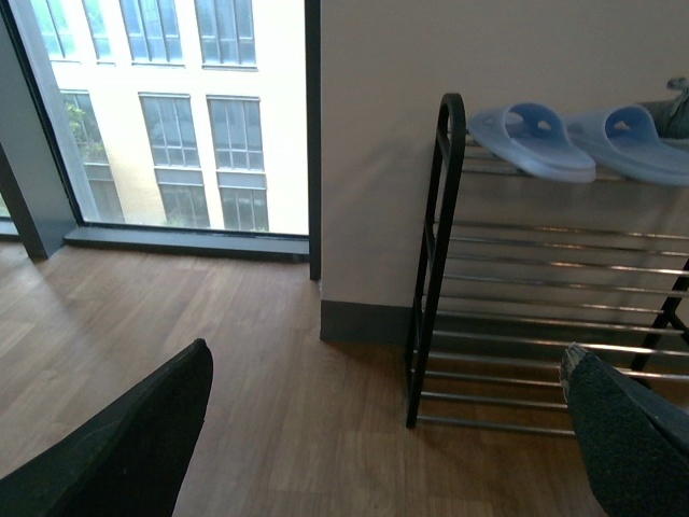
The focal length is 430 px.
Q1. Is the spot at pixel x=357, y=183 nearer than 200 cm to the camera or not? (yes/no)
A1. Yes

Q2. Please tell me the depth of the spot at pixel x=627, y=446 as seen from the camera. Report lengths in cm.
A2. 7.7 cm

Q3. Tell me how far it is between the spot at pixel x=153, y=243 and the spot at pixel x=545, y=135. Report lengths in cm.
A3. 110.8 cm

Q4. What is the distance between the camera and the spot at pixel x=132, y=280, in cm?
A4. 114.1 cm

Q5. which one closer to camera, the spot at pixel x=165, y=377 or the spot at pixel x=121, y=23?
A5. The spot at pixel x=165, y=377

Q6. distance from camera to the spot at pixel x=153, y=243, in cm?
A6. 126.6 cm

